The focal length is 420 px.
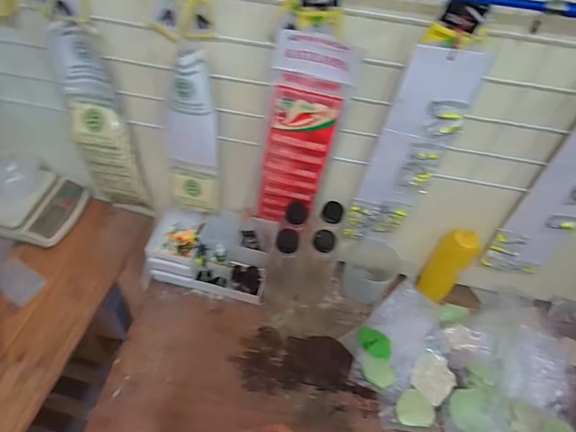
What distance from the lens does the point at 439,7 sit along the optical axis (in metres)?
0.51

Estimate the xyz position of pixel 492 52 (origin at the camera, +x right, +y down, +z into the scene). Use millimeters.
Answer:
(247, -198, 539)

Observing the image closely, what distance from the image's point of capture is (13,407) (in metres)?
0.58

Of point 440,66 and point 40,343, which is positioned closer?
point 440,66

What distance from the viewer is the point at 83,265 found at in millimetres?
754

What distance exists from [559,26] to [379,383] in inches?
23.45

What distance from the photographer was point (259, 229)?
0.84 metres

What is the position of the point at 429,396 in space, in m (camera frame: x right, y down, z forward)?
(0.252, 0.326, 0.749)

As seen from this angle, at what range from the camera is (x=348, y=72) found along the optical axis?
0.58 m

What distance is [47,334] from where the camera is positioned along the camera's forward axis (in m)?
0.66

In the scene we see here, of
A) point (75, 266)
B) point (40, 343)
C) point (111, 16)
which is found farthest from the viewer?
point (75, 266)

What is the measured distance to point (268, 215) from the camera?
838mm

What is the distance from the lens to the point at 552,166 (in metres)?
0.65

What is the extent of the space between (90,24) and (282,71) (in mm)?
283

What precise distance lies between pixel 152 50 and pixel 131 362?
535 mm

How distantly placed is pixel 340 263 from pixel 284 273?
121mm

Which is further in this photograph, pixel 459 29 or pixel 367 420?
pixel 367 420

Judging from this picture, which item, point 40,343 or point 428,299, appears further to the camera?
point 428,299

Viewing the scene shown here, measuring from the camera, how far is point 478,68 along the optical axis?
552mm

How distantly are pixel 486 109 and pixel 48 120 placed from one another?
80.3 cm

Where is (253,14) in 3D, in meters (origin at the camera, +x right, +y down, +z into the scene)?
(-0.046, -0.258, 0.549)

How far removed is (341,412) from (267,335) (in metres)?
0.19

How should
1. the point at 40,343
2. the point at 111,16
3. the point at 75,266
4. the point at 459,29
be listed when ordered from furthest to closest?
1. the point at 75,266
2. the point at 40,343
3. the point at 111,16
4. the point at 459,29
